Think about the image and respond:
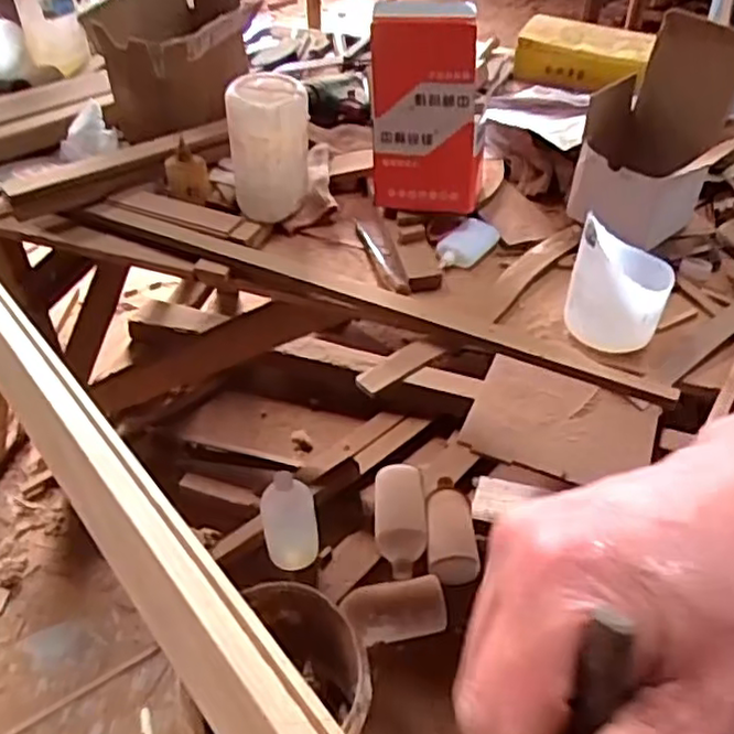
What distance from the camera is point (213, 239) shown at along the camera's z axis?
85.0 cm

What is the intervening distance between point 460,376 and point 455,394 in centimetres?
3.8

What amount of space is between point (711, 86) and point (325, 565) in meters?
0.955

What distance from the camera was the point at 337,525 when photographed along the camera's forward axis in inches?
55.65

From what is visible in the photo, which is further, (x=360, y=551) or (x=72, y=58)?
(x=360, y=551)

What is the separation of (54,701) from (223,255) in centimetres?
81.1

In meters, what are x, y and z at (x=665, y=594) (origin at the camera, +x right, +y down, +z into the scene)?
(0.069, 0.053, 0.171)

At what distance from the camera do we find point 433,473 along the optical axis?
1482mm

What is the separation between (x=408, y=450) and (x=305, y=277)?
0.795 m

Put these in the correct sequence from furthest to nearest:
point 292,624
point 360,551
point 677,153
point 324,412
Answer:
1. point 324,412
2. point 360,551
3. point 292,624
4. point 677,153

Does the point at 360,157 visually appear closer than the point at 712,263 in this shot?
No

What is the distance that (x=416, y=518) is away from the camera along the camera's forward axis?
129.4 centimetres

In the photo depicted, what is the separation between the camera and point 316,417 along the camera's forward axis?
1.573 m

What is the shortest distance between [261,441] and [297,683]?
1203mm

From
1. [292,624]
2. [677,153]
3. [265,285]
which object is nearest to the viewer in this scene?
[265,285]

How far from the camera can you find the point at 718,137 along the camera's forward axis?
2.933 ft

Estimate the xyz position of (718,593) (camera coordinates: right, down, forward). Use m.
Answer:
(0.082, 0.053, 0.172)

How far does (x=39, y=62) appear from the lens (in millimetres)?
1163

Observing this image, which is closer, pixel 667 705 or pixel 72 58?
pixel 667 705

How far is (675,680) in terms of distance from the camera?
6.66 inches

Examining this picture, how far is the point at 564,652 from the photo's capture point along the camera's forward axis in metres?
0.170

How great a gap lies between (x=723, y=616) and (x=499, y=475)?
1.311 meters

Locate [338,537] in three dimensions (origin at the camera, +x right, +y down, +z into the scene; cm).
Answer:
(-5.3, 32.4, 140.4)
